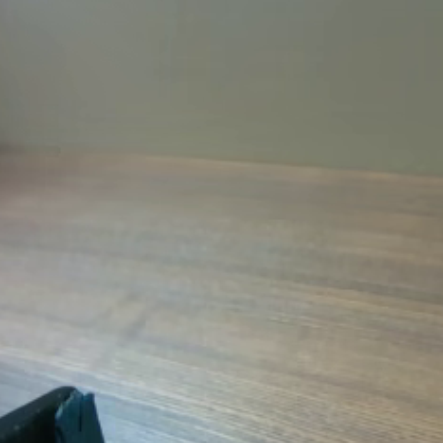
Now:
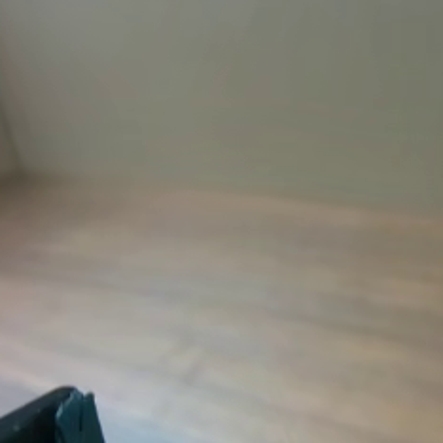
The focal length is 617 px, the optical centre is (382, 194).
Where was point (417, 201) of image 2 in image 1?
[381, 157]
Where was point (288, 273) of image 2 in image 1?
[244, 229]
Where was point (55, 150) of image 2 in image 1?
[3, 119]
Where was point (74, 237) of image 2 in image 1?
[19, 202]
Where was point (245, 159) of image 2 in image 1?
[201, 120]
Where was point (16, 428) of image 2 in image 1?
on the gripper
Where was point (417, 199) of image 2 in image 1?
[381, 155]
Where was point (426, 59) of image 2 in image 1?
[387, 2]
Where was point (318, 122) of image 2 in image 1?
[276, 75]
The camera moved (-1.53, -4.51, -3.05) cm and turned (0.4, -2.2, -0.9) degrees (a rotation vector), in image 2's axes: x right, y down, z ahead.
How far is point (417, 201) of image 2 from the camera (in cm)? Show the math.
Match in image 1: (381, 157)
Lens distortion: small
Without the rotation = (381, 157) rotated by (-0.4, 2.2, 0.9) degrees = (405, 161)
Parallax in y = 161 - 201 = -40 px
Pixels from centre = 161 - 194 = -33 px
Depth = (focal length × move down - pixels from centre × move ahead) / parallax = (617 × (-4.51) - (-33) × (-3.05)) / (-40) = (-2782.67 - 100.65) / (-40) = -2883.32 / (-40) = 72.1 cm
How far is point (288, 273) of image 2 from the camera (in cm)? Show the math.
Match in image 1: (244, 229)
Lens distortion: small
Without the rotation = (244, 229) rotated by (-0.4, 2.2, 0.9) degrees = (268, 231)
Parallax in y = 231 - 273 = -42 px
Pixels from centre = 231 - 194 = 37 px
Depth = (focal length × move down - pixels from centre × move ahead) / parallax = (617 × (-4.51) - 37 × (-3.05)) / (-42) = (-2782.67 - (-112.85)) / (-42) = -2669.82 / (-42) = 63.6 cm
